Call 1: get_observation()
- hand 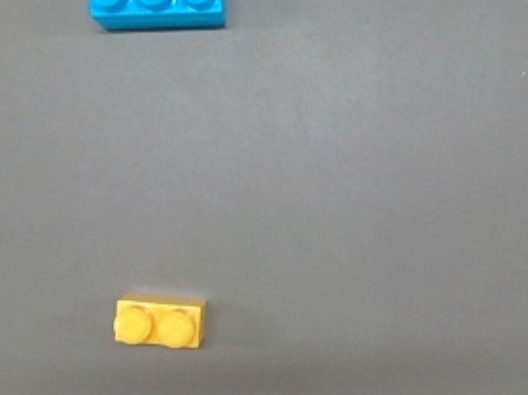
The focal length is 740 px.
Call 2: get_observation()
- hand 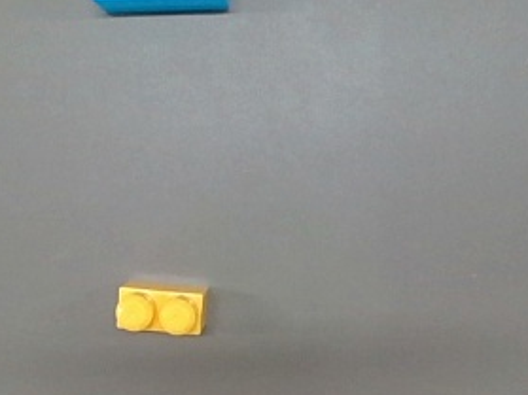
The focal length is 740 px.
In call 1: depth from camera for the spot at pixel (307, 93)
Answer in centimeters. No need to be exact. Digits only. 57
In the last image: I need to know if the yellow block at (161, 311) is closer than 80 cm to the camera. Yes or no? yes
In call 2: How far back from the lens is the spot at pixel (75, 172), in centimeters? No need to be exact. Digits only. 57
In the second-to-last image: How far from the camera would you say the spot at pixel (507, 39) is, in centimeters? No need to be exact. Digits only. 56
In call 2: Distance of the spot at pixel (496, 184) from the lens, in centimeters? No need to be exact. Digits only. 56
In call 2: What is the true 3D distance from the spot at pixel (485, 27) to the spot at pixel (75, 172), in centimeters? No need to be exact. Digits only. 33
